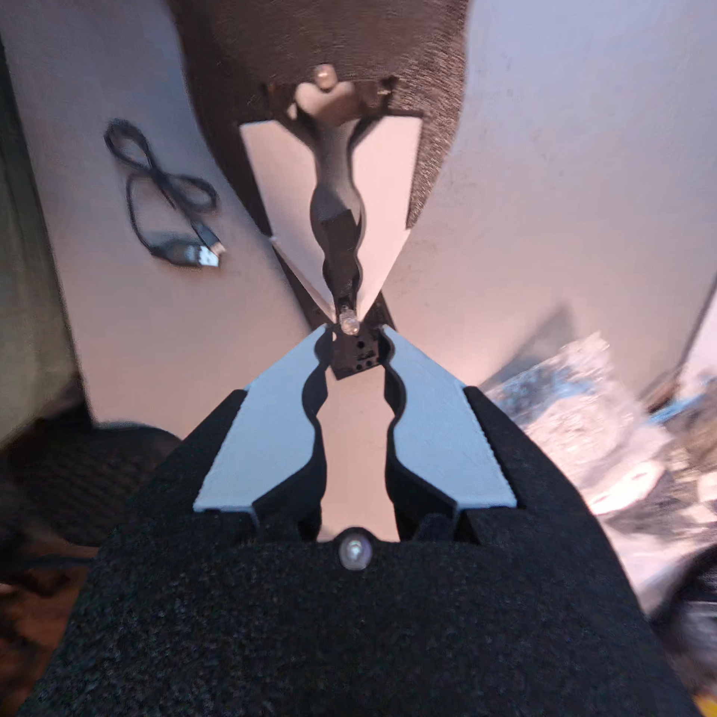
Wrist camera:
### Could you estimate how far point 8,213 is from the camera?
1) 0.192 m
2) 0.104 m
1)

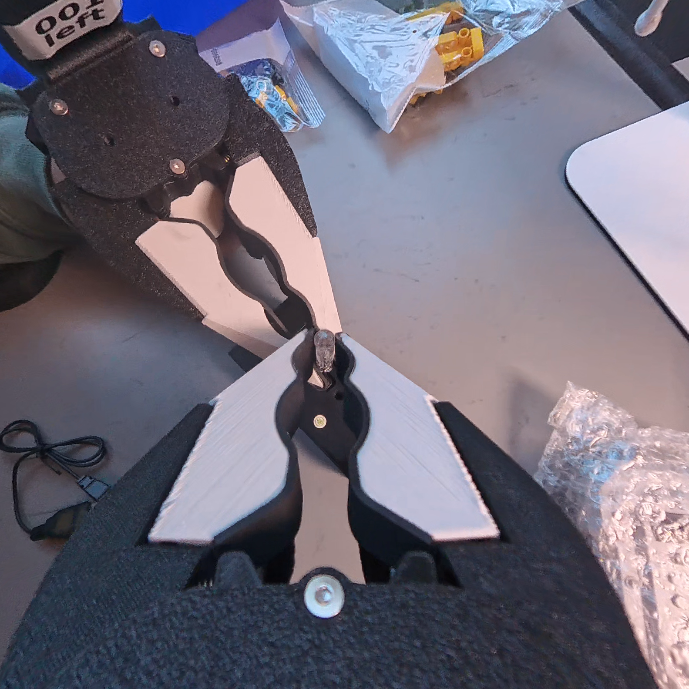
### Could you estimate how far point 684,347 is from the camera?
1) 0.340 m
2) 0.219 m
2)

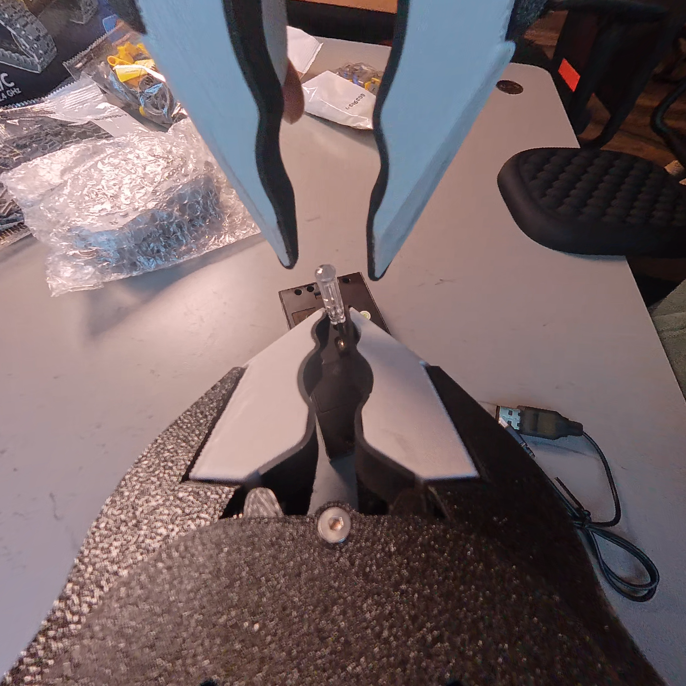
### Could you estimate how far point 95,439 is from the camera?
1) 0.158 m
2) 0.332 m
1)

